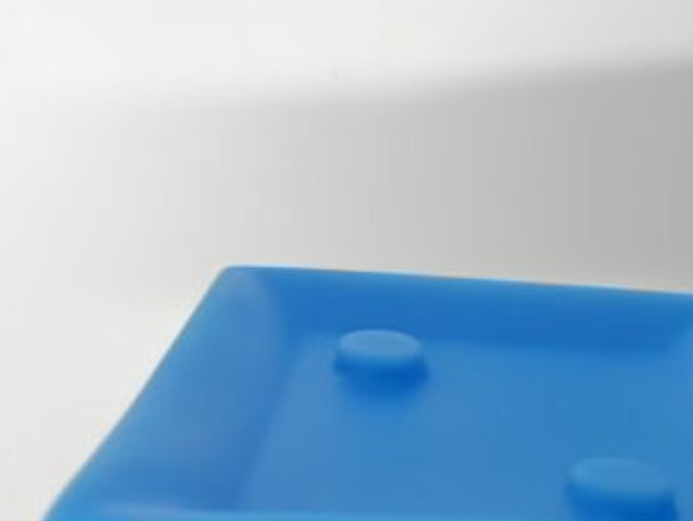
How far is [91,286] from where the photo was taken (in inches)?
9.19

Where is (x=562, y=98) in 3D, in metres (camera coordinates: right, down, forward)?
(0.040, -0.030, 0.211)

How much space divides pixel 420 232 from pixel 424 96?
2.6cm

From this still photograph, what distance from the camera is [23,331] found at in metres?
0.24

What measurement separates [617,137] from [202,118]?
0.08m

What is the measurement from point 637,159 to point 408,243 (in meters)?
0.05

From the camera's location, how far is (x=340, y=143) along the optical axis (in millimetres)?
219

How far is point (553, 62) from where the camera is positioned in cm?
20.9

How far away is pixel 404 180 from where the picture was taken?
219 millimetres

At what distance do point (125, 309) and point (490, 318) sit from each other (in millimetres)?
140

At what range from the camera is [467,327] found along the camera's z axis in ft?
0.34

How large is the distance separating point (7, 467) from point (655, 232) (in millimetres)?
140

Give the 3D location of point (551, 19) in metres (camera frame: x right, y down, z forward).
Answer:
(0.037, -0.044, 0.207)

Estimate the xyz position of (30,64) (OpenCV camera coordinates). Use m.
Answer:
(-0.057, -0.036, 0.223)

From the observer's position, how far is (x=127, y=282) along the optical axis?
23.2cm

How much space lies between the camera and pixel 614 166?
0.21 meters

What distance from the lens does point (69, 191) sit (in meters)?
0.23

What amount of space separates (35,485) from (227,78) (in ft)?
0.31
